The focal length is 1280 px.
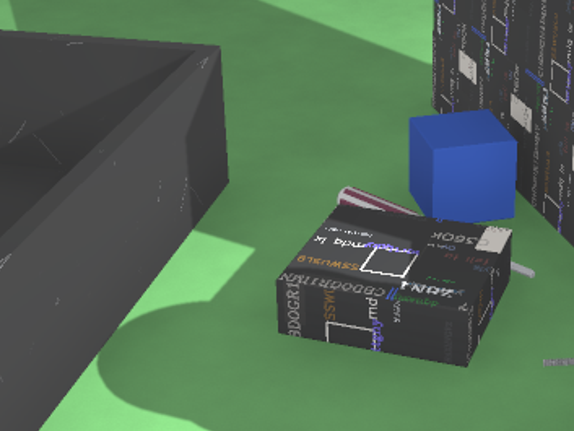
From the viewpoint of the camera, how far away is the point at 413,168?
632 mm

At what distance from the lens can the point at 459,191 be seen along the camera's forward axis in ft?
1.982

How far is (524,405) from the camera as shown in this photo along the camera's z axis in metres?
0.481

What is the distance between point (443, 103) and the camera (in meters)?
0.727

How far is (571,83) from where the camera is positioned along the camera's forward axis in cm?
56.3

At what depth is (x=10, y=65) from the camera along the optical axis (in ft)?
2.167

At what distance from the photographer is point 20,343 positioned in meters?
0.461
